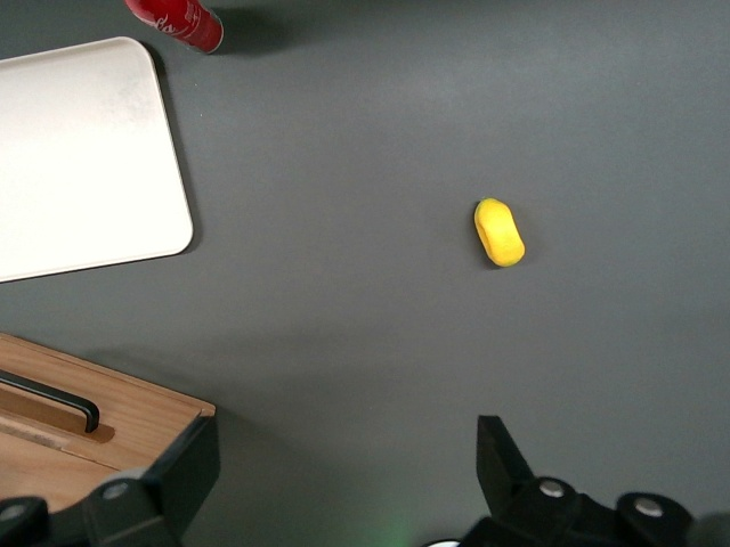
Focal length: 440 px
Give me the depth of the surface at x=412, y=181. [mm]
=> 541 mm.
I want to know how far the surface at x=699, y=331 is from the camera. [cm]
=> 56.0 cm.
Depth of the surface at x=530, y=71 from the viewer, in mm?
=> 510 mm.
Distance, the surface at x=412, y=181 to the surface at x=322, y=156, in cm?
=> 11.5 cm.
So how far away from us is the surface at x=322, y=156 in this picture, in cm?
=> 54.1 cm.
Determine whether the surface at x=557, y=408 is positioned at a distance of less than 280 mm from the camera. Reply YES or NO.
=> NO.
